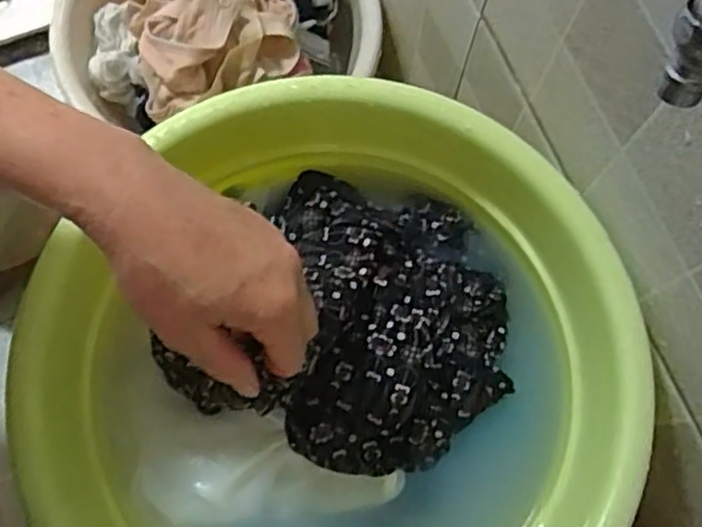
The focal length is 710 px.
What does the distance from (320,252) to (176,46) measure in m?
0.28

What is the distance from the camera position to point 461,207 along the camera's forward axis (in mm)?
506

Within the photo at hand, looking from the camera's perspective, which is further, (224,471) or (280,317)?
(224,471)

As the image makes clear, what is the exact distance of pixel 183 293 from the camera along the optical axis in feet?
1.00

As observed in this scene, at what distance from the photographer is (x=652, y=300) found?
1.370 ft

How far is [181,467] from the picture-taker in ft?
1.49

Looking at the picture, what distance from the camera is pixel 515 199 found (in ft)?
1.50

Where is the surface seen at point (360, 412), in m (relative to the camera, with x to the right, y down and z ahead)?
(0.006, 0.091, 0.430)

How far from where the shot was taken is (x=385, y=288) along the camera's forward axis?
1.472ft

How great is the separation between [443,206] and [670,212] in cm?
17.4

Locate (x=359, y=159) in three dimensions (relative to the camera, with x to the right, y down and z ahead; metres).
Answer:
(0.006, -0.074, 0.508)

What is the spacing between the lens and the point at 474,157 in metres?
0.46

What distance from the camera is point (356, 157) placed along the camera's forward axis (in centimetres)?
50.7

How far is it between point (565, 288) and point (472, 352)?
0.241ft

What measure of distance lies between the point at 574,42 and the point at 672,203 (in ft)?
0.35

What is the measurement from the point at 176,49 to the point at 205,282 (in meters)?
0.39

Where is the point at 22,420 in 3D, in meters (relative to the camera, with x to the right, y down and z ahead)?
(-0.186, 0.089, 0.398)

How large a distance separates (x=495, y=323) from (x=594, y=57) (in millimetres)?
183

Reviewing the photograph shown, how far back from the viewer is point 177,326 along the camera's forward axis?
0.32m

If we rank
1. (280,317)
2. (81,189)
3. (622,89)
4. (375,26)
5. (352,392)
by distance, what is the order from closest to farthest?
(81,189)
(280,317)
(622,89)
(352,392)
(375,26)

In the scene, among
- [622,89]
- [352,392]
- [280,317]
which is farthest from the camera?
[352,392]

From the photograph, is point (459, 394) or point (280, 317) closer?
point (280, 317)

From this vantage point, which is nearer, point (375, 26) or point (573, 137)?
point (573, 137)
